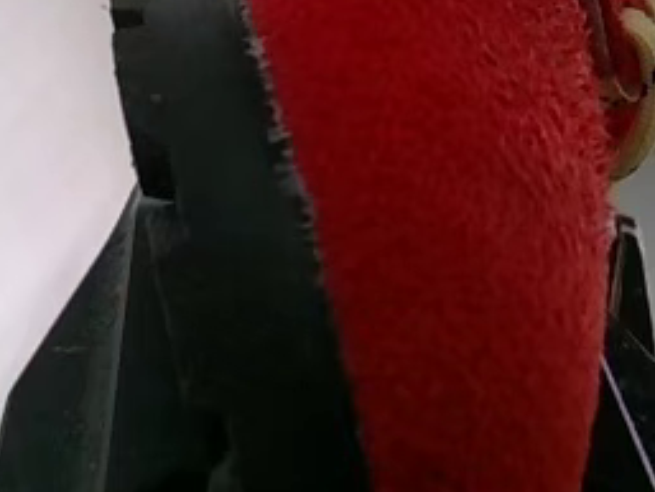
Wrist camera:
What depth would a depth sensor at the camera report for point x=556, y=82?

The photo places point x=556, y=82 at a depth of 68 millimeters.

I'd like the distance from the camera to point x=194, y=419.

Point x=194, y=419 lies at roughly 63 millimeters from the camera.

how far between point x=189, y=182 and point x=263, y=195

As the crow flies, point x=189, y=182 to point x=263, y=195 is 5 millimeters.

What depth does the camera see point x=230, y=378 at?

The photo places point x=230, y=378 at a depth of 62 millimeters.

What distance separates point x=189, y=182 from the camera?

In this image, the depth of point x=189, y=182 is roughly 63 millimeters.

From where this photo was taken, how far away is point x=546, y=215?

The camera is separated from point x=546, y=215 by 63 millimeters.

